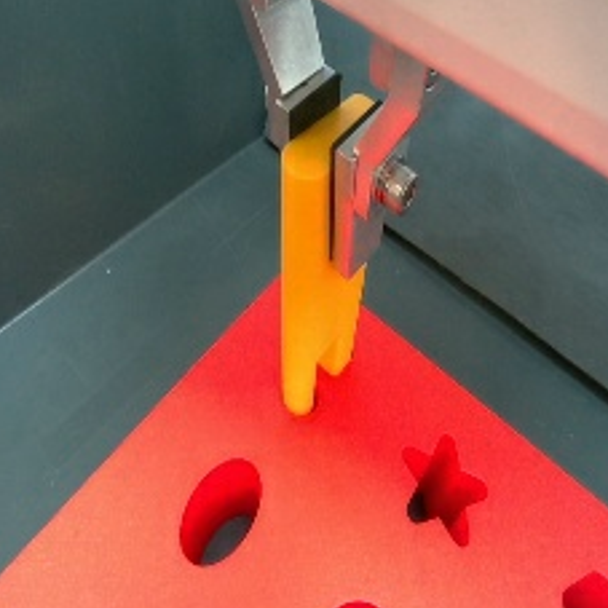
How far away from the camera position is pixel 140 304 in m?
0.287

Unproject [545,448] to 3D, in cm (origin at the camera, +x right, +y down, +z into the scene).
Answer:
(14.7, 6.6, 24.9)

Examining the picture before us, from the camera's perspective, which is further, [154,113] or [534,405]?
[154,113]

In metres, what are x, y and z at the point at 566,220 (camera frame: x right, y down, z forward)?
(0.176, -0.042, 0.276)

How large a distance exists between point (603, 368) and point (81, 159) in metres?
0.359

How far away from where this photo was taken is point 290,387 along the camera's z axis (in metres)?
0.180

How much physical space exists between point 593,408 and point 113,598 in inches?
11.18

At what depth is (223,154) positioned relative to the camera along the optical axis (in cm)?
37.0

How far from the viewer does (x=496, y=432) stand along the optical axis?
7.36 inches

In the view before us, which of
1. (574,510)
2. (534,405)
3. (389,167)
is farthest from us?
(534,405)

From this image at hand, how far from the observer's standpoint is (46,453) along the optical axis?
0.228 meters

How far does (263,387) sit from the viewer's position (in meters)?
0.194

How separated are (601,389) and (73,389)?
1.110 ft

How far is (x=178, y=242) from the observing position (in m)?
0.319

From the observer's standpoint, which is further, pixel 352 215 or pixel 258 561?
pixel 258 561

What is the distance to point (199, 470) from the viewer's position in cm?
17.1

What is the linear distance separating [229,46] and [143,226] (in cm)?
13.0

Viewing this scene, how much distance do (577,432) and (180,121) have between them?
1.063 ft

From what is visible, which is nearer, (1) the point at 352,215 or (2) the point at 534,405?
(1) the point at 352,215

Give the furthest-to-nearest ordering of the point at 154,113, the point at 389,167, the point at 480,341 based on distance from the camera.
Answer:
the point at 154,113 → the point at 480,341 → the point at 389,167

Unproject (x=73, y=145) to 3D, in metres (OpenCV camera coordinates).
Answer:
(-0.150, -0.077, 0.274)

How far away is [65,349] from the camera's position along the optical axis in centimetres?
26.4

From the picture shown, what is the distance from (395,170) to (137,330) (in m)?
0.211
